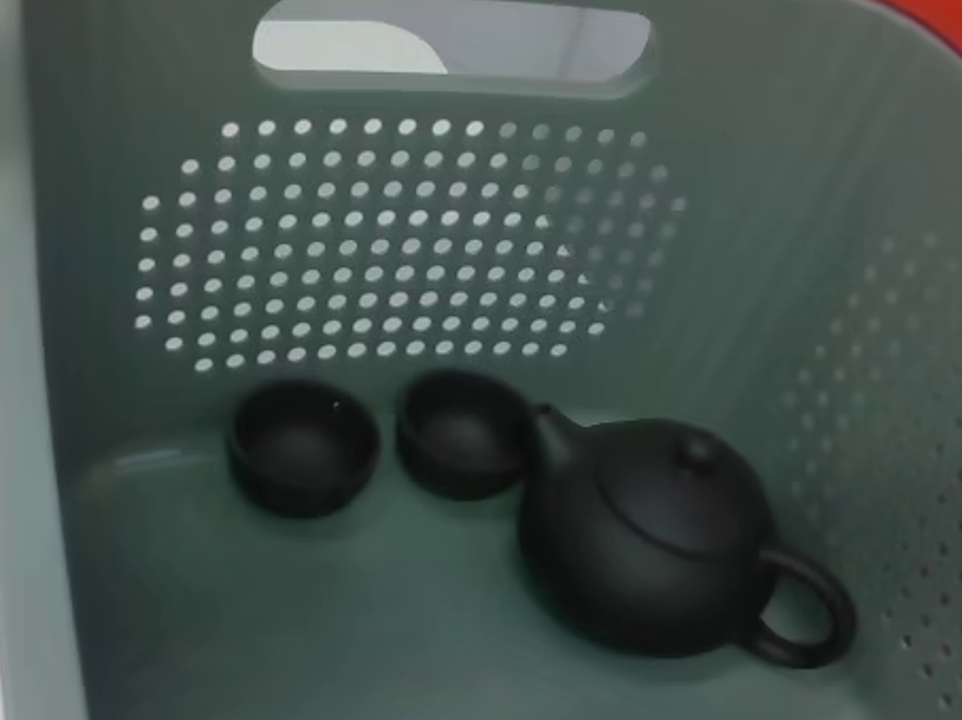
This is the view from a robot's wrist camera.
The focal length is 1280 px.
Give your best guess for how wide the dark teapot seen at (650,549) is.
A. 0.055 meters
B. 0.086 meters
B
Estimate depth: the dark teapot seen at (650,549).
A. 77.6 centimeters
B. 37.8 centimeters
B
